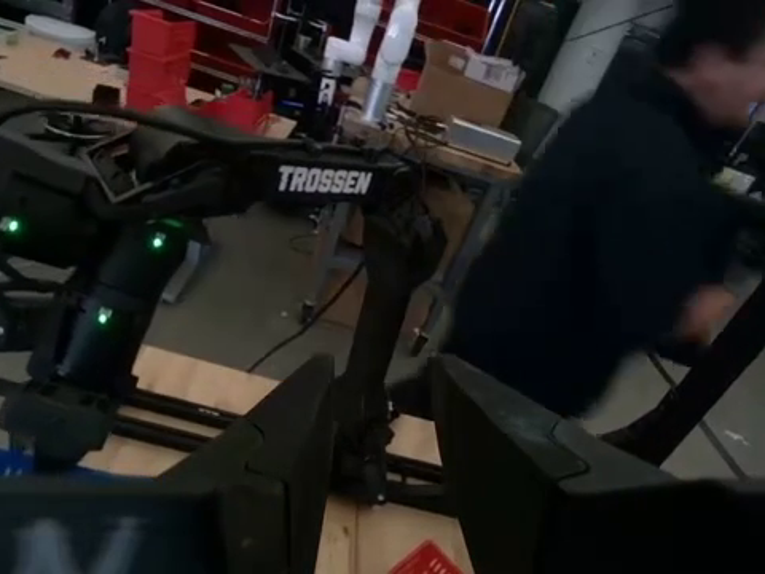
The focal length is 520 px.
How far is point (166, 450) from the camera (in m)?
0.69
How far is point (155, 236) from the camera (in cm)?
32.5
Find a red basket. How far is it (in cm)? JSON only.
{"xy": [161, 39], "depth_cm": 176.2}
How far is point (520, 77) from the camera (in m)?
2.28
